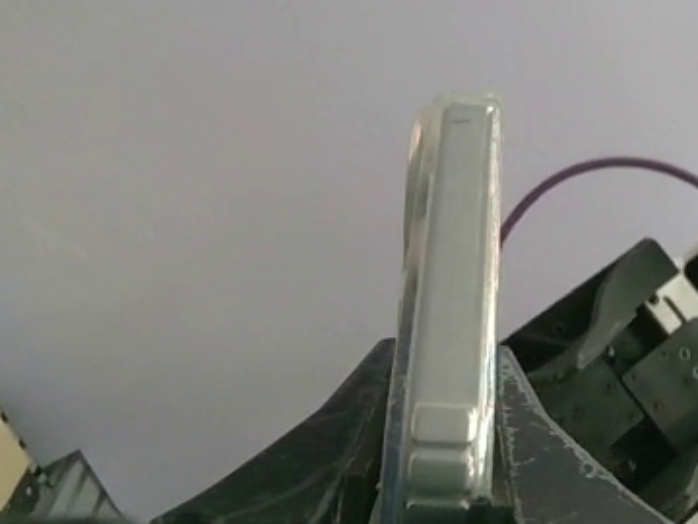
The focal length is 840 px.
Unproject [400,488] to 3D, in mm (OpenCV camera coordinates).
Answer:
(5, 22, 84)

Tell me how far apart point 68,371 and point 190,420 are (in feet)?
0.393

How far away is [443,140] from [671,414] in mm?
262

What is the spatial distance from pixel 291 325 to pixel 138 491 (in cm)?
22.7

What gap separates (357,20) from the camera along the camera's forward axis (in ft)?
2.421

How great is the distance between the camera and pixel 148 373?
2.733 feet

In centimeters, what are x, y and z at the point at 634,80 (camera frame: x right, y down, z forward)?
(27.4, -17.4, 75.9)

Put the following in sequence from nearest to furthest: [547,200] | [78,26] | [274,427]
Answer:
[78,26] → [547,200] → [274,427]

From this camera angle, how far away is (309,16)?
0.737 meters

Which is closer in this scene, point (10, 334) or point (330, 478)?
point (330, 478)

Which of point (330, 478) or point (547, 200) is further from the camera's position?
point (547, 200)

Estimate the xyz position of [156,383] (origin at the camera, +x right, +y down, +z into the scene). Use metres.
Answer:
(-0.177, 0.114, 0.836)

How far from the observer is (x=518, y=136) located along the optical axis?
773 mm

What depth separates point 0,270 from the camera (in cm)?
79.8

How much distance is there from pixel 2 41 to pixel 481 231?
726mm

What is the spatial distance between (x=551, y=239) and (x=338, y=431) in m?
0.733

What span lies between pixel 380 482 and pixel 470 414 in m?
0.014

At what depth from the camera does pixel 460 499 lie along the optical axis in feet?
0.272

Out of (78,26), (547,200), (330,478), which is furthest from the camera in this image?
(547,200)

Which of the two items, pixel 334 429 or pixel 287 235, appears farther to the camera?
pixel 287 235

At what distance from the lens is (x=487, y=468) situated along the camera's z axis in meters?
0.086

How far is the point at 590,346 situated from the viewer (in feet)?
0.998

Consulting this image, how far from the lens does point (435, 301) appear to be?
0.096m
